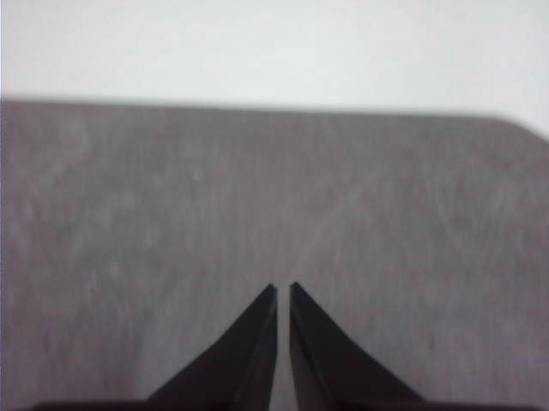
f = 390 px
Question: Figure out whether the point at 530,262 or the point at 136,65 is nearer the camera.
Answer: The point at 530,262

Question: So which is further, the point at 467,264 or the point at 506,129?
Answer: The point at 506,129

Question: Q: distance between the point at 316,131 and the point at 467,264?
Answer: 33.2 cm

Question: distance from camera to the point at 171,300?
Answer: 28.3 cm

